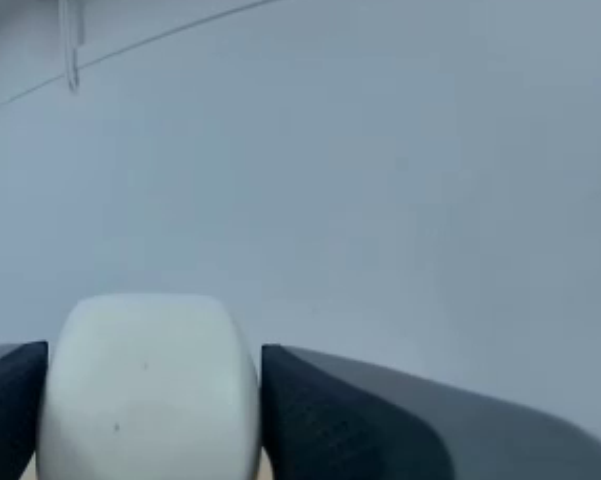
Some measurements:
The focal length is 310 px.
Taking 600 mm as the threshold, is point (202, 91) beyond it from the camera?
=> yep
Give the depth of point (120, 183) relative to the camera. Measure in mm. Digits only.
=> 977
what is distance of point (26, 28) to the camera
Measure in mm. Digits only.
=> 968
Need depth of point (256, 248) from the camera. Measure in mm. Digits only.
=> 983
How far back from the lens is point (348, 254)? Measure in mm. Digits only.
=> 987
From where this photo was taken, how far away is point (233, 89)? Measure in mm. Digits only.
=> 997
